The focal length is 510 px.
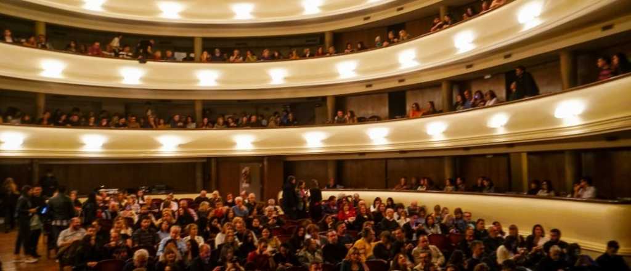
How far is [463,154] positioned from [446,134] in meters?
1.21

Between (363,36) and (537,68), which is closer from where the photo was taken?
(537,68)

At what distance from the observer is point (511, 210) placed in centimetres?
1347

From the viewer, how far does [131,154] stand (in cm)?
1916

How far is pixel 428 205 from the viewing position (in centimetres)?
1620

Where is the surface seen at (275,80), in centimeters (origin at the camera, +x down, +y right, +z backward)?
(-226, -163, -2109)

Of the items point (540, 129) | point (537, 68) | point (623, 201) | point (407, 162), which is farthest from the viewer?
point (407, 162)

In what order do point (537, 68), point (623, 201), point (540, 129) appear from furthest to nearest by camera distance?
point (537, 68)
point (540, 129)
point (623, 201)

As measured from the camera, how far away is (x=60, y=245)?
9.43 m

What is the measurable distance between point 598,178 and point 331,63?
1057 cm

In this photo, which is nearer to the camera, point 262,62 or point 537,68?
point 537,68

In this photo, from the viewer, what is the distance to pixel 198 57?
21.6m

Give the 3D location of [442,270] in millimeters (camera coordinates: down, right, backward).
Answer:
(2192, 2062, -8367)

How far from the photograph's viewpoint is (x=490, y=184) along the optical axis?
15086 millimetres

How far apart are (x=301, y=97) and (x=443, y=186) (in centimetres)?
697

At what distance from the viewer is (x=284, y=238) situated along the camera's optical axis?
10352 millimetres

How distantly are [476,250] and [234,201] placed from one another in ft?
24.3

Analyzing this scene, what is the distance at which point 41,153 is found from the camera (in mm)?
17062

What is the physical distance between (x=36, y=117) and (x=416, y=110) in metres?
13.4

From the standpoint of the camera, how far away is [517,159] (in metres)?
15.5

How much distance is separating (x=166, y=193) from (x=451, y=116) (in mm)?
11349

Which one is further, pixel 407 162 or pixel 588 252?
pixel 407 162

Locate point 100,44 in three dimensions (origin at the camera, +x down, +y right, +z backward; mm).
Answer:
(-3776, -8861, -21203)
